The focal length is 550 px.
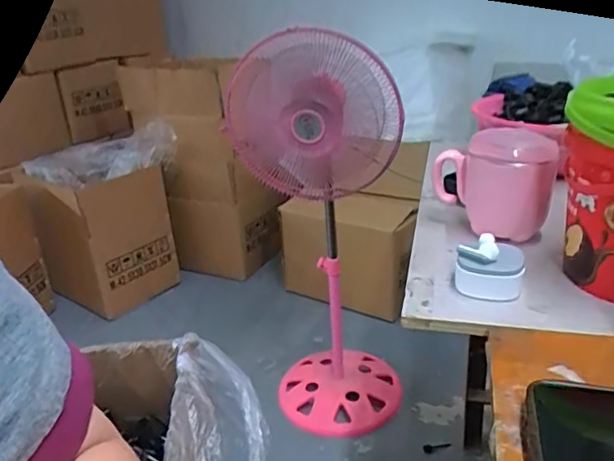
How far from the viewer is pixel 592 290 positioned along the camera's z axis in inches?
16.97

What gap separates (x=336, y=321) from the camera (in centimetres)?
141.7

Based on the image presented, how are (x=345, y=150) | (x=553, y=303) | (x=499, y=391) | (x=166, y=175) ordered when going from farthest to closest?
1. (x=166, y=175)
2. (x=345, y=150)
3. (x=553, y=303)
4. (x=499, y=391)

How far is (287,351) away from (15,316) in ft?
4.774

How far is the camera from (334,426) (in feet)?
4.179

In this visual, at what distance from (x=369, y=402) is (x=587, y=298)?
3.140 ft

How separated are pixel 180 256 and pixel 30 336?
1.783m

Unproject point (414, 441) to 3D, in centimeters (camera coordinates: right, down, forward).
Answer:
(23.5, 46.1, 119.4)

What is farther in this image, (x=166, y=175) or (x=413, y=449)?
(x=166, y=175)

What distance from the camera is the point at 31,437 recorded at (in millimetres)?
226

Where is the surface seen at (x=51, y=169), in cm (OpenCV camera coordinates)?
(-88.2, -21.2, 188.6)

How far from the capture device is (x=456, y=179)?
59.5 centimetres

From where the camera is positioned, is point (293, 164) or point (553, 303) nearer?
point (553, 303)

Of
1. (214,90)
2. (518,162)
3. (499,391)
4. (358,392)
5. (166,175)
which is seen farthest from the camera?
(166,175)

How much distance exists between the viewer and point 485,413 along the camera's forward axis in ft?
3.745

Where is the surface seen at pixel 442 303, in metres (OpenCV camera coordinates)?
(0.111, 0.061, 0.449)

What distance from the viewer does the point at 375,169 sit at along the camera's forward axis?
110.7cm

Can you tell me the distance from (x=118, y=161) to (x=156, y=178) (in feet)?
0.465

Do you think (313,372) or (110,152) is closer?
(313,372)

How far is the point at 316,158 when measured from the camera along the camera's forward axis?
1.057 m

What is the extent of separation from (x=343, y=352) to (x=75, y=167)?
3.758 ft

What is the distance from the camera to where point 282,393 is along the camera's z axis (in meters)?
1.409

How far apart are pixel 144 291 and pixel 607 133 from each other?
1732 mm
